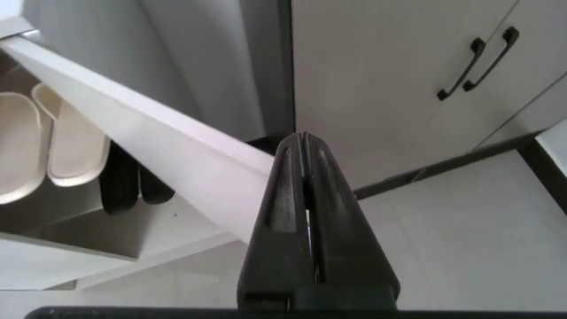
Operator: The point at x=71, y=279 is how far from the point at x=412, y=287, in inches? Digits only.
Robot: 39.8
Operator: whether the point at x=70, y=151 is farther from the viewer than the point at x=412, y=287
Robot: nope
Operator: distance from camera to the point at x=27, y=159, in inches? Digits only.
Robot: 16.5
